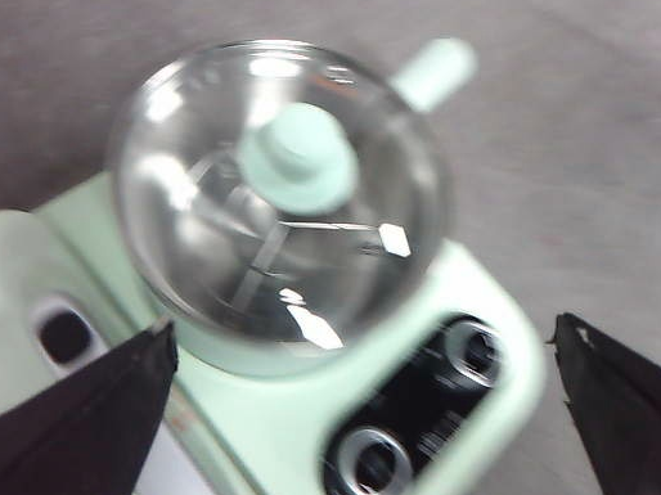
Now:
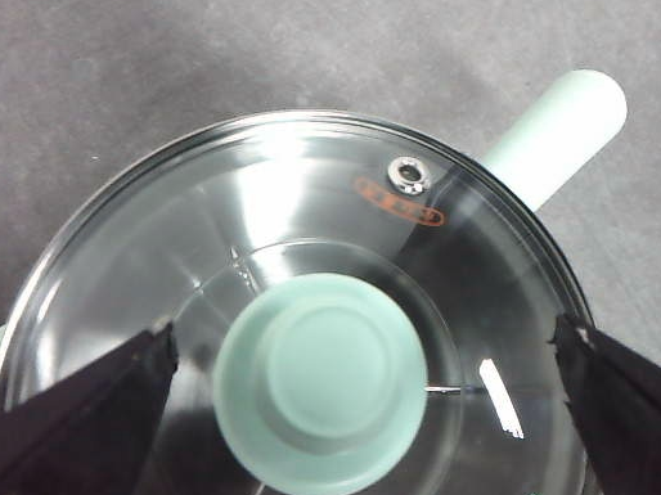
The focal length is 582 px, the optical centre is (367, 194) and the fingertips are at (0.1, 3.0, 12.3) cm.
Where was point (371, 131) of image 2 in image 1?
[315, 53]
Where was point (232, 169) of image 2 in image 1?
[236, 70]
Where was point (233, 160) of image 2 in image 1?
[239, 64]
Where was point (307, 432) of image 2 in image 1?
[297, 163]
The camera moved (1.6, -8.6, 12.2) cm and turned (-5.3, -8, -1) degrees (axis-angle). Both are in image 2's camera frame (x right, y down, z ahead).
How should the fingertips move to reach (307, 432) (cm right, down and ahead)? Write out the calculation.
Match in image 1: (297, 163)
Lens distortion: small
Corrected for the turn = (297, 163) rotated by (5.3, 8, 1) degrees = (379, 108)
Parallax in y = 108 - 432 = -324 px
Pixels from centre = 108 - 194 = -86 px
Depth = (focal length * move down - pixels from centre * move ahead) / parallax = (582 * (-8.6) - (-86) * 12.2) / (-324) = (-5005.2 - (-1049.2)) / (-324) = -3956 / (-324) = 12.2 cm
Right of the camera = (x - centre x) * depth / focal length = (307 - 367) * 12.2 / 582 = -1.3 cm
Down from the camera = (y - centre y) * depth / focal length = (432 - 194) * 12.2 / 582 = 5.0 cm
From the fingertips = (right, down, depth) - fingertips = (-1.3, 5.0, 12.2) - (0.1, 3.0, 12.3) = (-1.4, 2.0, -0.1) cm
If I closed now, would that point be between the fingertips? no
